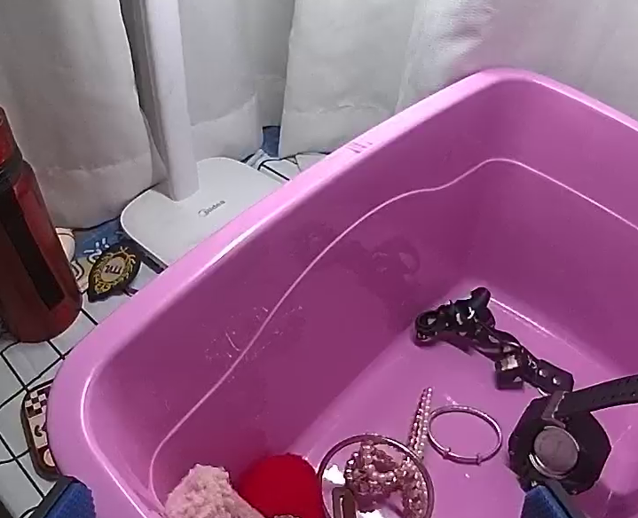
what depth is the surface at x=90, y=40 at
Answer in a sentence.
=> Seen from the camera, the surface at x=90, y=40 lies at a depth of 35.6 centimeters.
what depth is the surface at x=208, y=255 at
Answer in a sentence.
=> Seen from the camera, the surface at x=208, y=255 lies at a depth of 20.4 centimeters.
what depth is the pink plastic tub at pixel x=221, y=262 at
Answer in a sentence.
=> Seen from the camera, the pink plastic tub at pixel x=221, y=262 lies at a depth of 20.5 centimeters.
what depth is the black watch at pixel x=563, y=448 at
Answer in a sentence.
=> Seen from the camera, the black watch at pixel x=563, y=448 lies at a depth of 31.1 centimeters.
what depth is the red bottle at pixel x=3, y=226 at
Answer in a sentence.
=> Seen from the camera, the red bottle at pixel x=3, y=226 lies at a depth of 32.0 centimeters.
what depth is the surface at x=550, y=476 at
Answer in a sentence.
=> Seen from the camera, the surface at x=550, y=476 lies at a depth of 30.4 centimeters.
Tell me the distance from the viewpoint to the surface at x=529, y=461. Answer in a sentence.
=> The z-distance from the camera to the surface at x=529, y=461 is 31.5 centimeters.
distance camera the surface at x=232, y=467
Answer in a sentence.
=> The camera is separated from the surface at x=232, y=467 by 27.6 centimeters.
